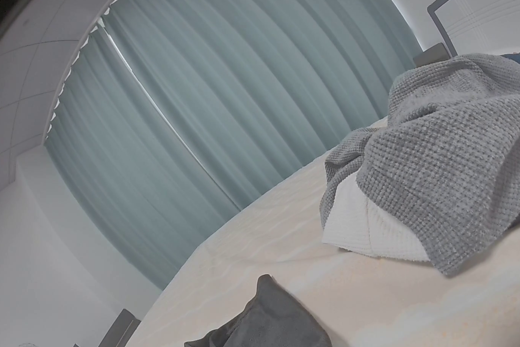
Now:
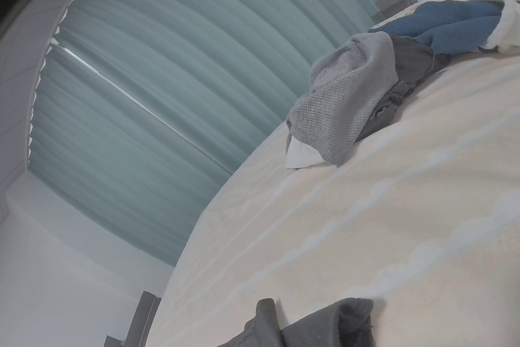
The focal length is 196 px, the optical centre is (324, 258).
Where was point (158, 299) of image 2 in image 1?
[137, 320]
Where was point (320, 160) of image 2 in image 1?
[416, 255]
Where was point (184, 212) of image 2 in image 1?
[182, 238]
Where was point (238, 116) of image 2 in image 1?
[258, 152]
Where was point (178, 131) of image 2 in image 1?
[194, 153]
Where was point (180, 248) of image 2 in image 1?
[172, 274]
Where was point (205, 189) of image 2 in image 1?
[209, 220]
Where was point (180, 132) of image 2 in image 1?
[196, 155]
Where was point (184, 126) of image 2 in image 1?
[201, 149]
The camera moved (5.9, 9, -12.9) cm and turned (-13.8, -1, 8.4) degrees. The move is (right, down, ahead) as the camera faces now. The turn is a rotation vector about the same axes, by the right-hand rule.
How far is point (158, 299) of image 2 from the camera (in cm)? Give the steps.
Same point in image 1: (137, 320)
Lens distortion: too large to triangulate
Estimated depth ≈ 185.2 cm
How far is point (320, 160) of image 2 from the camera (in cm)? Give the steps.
Same point in image 1: (416, 255)
Lens distortion: too large to triangulate
Estimated depth ≈ 23.5 cm
